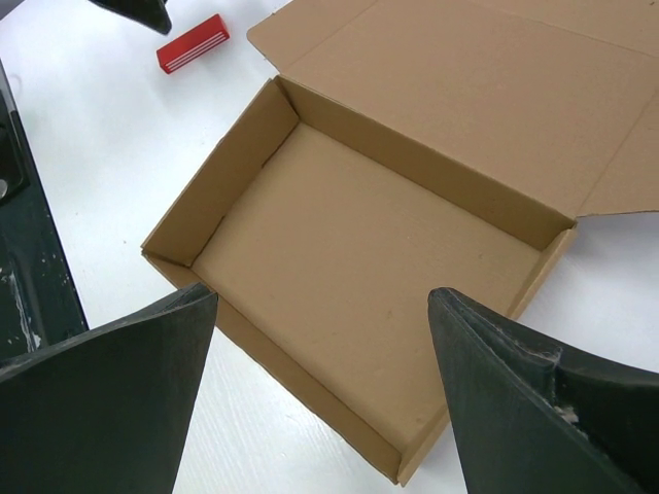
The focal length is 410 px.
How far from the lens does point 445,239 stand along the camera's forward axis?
0.319 metres

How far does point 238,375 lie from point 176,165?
0.748 feet

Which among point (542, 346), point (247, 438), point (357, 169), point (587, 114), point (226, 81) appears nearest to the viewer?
point (542, 346)

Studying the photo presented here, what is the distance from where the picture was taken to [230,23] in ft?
1.521

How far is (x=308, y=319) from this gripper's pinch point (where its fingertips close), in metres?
0.189

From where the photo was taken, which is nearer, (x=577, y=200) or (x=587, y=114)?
(x=577, y=200)

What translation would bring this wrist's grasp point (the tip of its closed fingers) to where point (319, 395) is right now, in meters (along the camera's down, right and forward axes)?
(0.090, -0.003, 0.140)

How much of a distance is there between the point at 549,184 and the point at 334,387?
0.682 ft

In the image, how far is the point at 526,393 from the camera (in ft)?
0.255

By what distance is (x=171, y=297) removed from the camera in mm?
123

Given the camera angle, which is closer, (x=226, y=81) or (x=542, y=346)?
(x=542, y=346)

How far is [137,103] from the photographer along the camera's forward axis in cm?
47.1

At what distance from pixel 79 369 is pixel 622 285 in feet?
1.049

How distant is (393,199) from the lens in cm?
34.2

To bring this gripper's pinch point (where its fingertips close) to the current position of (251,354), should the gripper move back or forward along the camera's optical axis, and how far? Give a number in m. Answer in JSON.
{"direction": "forward", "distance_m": 0.130}

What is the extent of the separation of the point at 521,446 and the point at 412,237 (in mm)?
254

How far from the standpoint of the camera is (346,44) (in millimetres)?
343

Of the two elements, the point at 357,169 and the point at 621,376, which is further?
the point at 357,169

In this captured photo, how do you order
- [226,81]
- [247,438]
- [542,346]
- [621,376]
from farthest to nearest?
[226,81], [247,438], [542,346], [621,376]

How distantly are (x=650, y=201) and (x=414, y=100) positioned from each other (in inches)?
6.47

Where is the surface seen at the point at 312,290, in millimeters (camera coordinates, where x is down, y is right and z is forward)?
(39, -12, 339)

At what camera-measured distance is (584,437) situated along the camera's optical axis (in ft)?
0.200

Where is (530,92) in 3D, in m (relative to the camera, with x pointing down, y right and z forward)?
(-0.110, 0.147, 0.289)

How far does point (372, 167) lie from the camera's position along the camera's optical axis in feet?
1.170

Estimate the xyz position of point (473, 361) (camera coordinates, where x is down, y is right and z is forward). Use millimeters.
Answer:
(31, 38, 106)

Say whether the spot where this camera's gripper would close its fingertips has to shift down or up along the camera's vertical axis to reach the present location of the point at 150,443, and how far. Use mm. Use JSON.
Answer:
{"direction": "down", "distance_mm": 30}

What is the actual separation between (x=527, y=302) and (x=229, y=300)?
239mm
